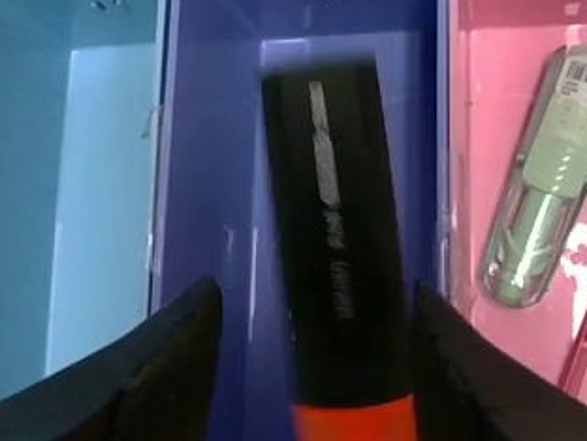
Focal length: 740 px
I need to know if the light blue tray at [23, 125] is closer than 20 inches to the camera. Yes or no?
Yes.
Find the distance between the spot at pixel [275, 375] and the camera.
About 24.9 centimeters from the camera.
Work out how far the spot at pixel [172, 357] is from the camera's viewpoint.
It's 11.2 centimeters away.
